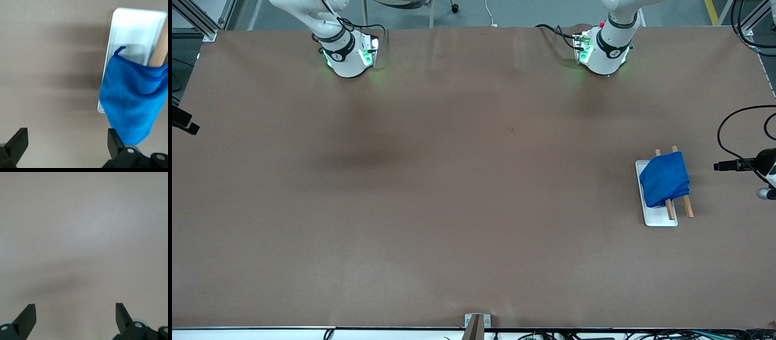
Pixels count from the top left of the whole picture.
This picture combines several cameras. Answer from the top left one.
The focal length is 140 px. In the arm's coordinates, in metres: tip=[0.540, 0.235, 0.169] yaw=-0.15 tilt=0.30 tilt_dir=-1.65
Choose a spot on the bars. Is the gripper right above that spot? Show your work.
Bars: at (166, 35)
Spot straight below the gripper: (70, 83)
Gap right in the picture: about 0.121 m
Gap up in the picture: about 0.112 m
Picture right, in the arm's axes = (cos(yaw), sin(yaw)) = (cos(-0.15), sin(-0.15)) = (0.989, -0.149)
Picture up, in the arm's axes = (-sin(yaw), cos(yaw)) = (0.149, 0.989)
Move = gap right * picture right + gap up * picture up = 0.121 * (0.989, -0.149) + 0.112 * (0.149, 0.989) = (0.136, 0.093) m
Goal = tip + move = (0.540, 0.235) + (0.136, 0.093) = (0.676, 0.328) m
Length of the move = sqrt(0.136^2 + 0.093^2) = 0.165 m
Lined up (within 0.02 m)? 0.165 >= 0.02, so no
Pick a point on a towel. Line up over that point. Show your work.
Towel: at (134, 105)
Spot straight below the gripper: (70, 83)
Gap right in the picture: about 0.101 m
Gap up in the picture: about 0.011 m, after correcting for the viewing angle (in raw pixels, the point is below the landing spot)
Picture right, in the arm's axes = (cos(yaw), sin(yaw)) = (cos(-0.15), sin(-0.15)) = (0.989, -0.149)
Picture up, in the arm's axes = (-sin(yaw), cos(yaw)) = (0.149, 0.989)
Move = gap right * picture right + gap up * picture up = 0.101 * (0.989, -0.149) + 0.011 * (0.149, 0.989) = (0.102, -0.004) m
Goal = tip + move = (0.540, 0.235) + (0.102, -0.004) = (0.642, 0.231) m
Length of the move = sqrt(0.102^2 + (-0.004)^2) = 0.102 m
Lined up before moving (within 0.02 m)? 0.102 >= 0.02, so no
